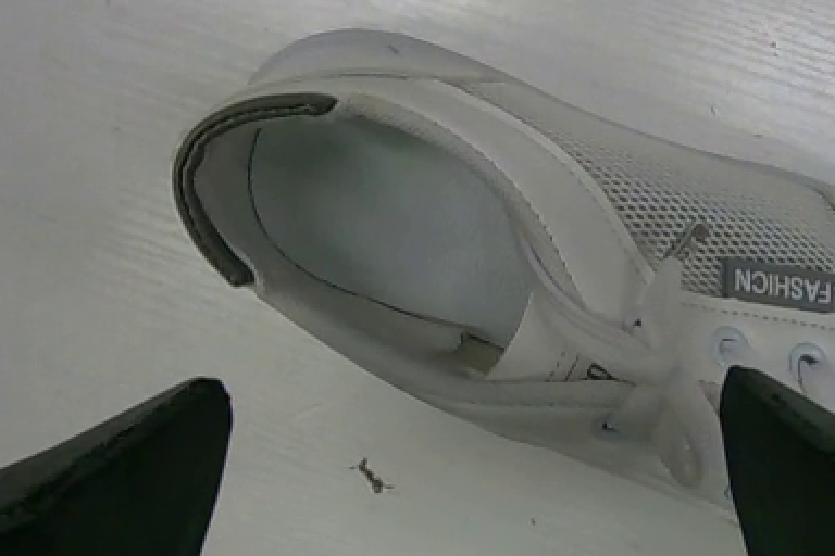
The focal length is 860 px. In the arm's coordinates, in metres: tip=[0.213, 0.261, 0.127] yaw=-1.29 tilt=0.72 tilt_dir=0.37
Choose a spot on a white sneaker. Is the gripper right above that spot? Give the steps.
White sneaker: at (557, 274)
Spot straight below the gripper: (487, 354)
Offset right in the image ≈ 0.014 m
Offset up in the image ≈ 0.017 m
Image right, in the arm's axes = (cos(yaw), sin(yaw)) = (cos(-1.29), sin(-1.29)) = (0.277, -0.961)
Image up, in the arm's axes = (-sin(yaw), cos(yaw)) = (0.961, 0.277)
Move = offset right × image right + offset up × image up = 0.014 × (0.277, -0.961) + 0.017 × (0.961, 0.277) = (0.020, -0.009) m
Target = tip + move = (0.213, 0.261) + (0.020, -0.009) = (0.233, 0.252) m
Length of the move = √(0.020² + (-0.009)²) = 0.022 m
Lined up (within 0.02 m)? 0.022 ≥ 0.02, so no
